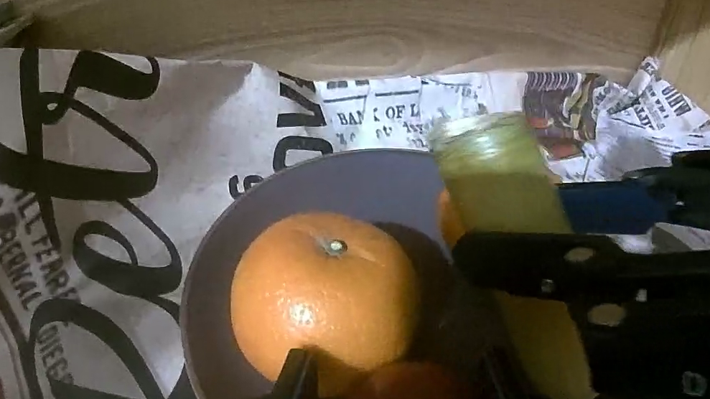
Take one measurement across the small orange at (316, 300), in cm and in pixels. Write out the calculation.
Real span ≈ 6.0 cm
Opposite edges: (234, 274), (414, 331)
Apparent span = √((414 − 234)² + (331 − 274)²) = 189 px
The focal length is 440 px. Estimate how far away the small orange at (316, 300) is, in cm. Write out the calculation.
Distance from the camera = focal length × real span ÷ apparent span = 440 × 6.0 ÷ 189 = 14.0 cm
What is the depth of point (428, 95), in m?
0.299
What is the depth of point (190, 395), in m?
0.150
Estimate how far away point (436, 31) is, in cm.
27.6
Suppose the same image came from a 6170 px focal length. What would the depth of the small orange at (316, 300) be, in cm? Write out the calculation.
Distance from the camera = focal length × real span ÷ apparent span = 6170 × 6.0 ÷ 189 = 195.9 cm
